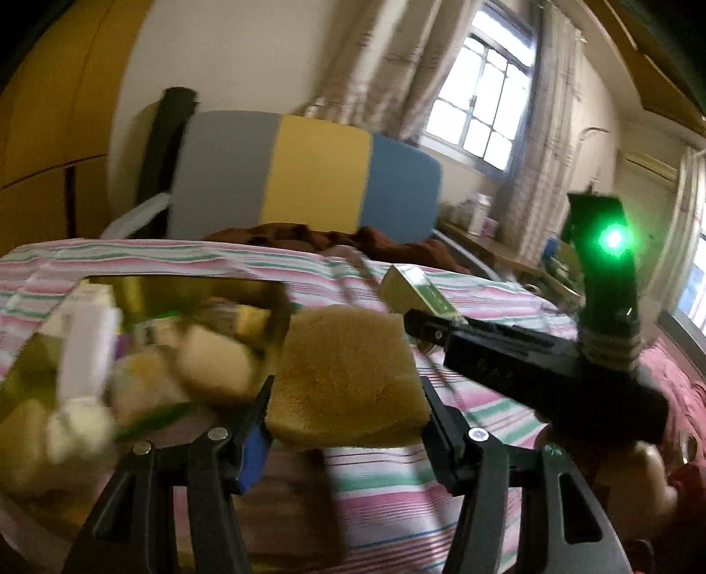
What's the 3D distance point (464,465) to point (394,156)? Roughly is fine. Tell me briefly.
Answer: distance from point (464,465) to point (394,156) is roughly 117 cm
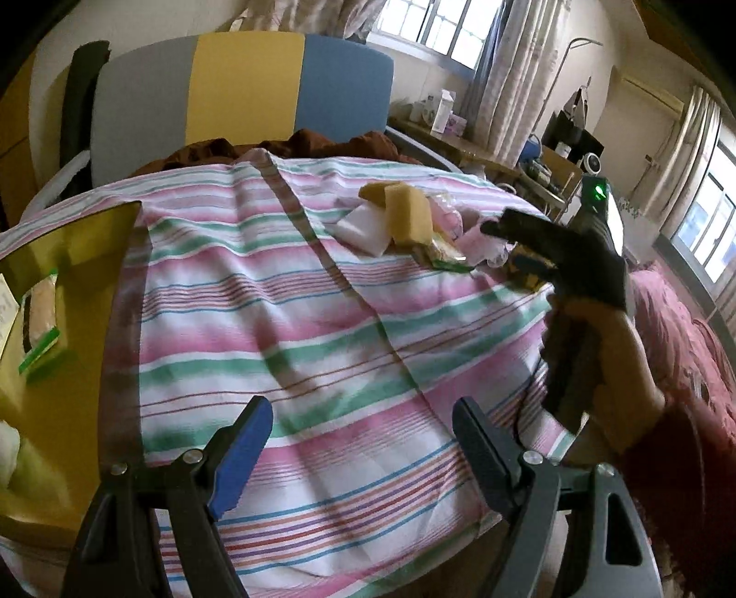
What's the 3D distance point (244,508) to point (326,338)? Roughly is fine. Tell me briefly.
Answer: distance from point (244,508) to point (326,338) is roughly 13 cm
